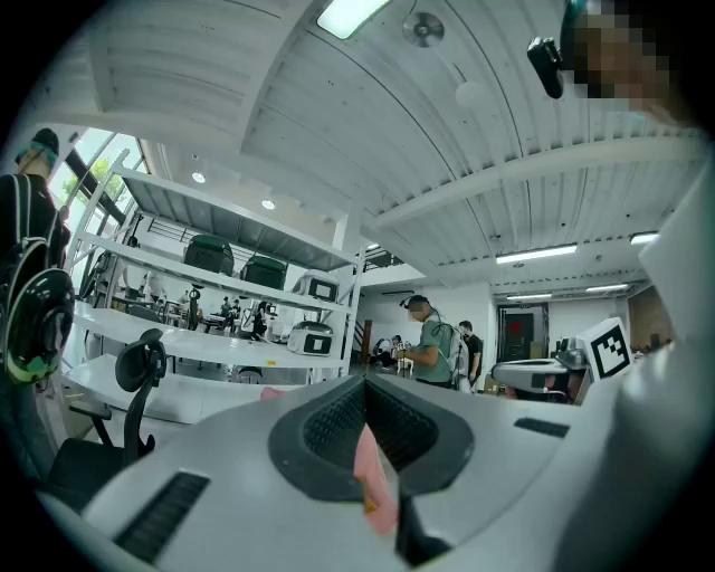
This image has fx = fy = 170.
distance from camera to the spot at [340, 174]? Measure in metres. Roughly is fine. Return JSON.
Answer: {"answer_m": 1.7}
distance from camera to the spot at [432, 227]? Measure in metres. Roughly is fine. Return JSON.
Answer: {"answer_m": 2.4}
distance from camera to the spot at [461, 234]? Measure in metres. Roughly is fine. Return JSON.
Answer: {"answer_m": 2.4}
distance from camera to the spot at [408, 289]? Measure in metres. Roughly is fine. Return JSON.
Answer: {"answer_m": 4.9}
